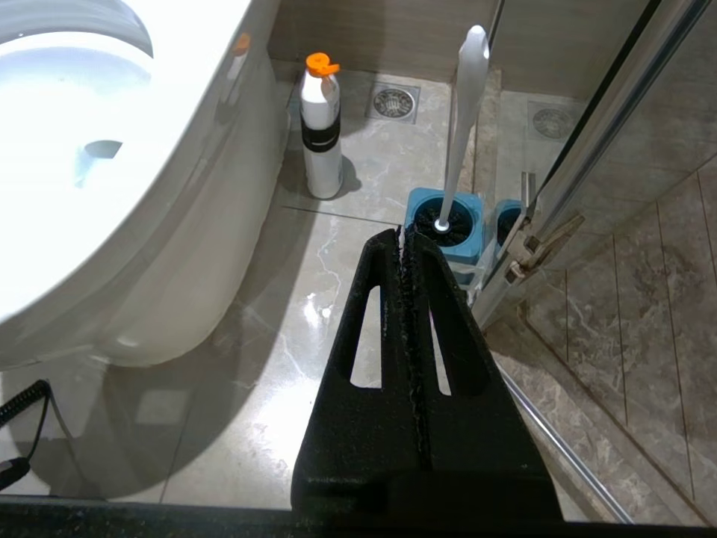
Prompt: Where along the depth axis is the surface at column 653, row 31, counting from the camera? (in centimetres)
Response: The surface at column 653, row 31 sits about 26.2 centimetres away.

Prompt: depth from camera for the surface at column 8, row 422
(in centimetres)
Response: About 66.9 centimetres.

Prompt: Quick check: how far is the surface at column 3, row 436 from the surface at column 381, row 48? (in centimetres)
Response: I get 91.7 centimetres.

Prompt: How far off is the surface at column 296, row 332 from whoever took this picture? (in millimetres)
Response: The camera is 746 millimetres from the surface at column 296, row 332.

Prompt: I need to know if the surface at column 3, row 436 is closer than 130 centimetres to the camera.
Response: Yes

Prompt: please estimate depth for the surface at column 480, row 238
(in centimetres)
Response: The depth is 61.3 centimetres.

